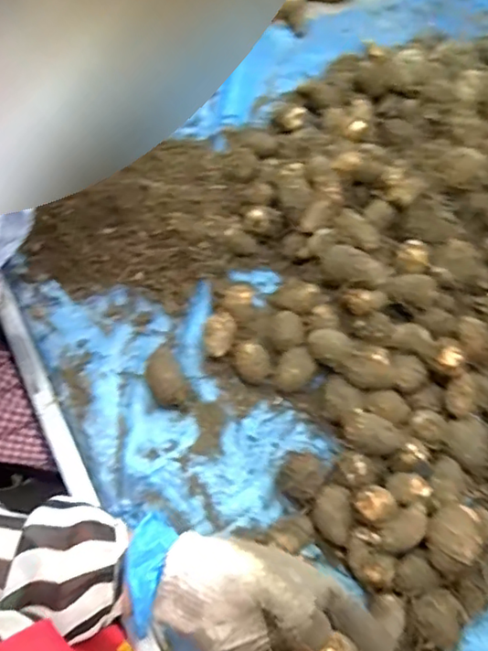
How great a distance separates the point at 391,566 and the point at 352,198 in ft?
1.342

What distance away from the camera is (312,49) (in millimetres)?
914

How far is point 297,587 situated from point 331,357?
0.263 m

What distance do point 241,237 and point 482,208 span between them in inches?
10.85

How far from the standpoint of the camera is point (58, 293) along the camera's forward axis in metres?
0.660

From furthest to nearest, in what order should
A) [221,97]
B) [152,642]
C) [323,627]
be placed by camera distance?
1. [221,97]
2. [152,642]
3. [323,627]

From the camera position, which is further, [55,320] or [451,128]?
[451,128]

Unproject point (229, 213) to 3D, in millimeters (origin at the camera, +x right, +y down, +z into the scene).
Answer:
(-18, -138, 719)

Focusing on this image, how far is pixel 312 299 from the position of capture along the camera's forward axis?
0.652m

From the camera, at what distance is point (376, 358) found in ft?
1.993

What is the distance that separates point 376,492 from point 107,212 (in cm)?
42.5

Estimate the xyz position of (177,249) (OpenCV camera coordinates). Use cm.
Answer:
(-7.7, -8.8, 67.2)

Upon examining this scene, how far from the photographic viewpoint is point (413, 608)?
501 millimetres

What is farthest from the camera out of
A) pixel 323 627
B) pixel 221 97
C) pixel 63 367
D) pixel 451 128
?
pixel 221 97

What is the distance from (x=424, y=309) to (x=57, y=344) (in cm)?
40.2

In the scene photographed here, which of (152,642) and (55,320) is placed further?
(55,320)

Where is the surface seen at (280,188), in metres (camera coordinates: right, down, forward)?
(0.042, -0.162, 0.697)

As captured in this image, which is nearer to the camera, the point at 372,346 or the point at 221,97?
the point at 372,346

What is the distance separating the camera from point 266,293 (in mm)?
676

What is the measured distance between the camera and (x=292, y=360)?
60.5 cm

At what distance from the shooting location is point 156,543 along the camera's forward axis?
38.8cm

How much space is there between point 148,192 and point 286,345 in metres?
0.260

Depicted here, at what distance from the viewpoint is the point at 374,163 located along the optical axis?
69.1cm
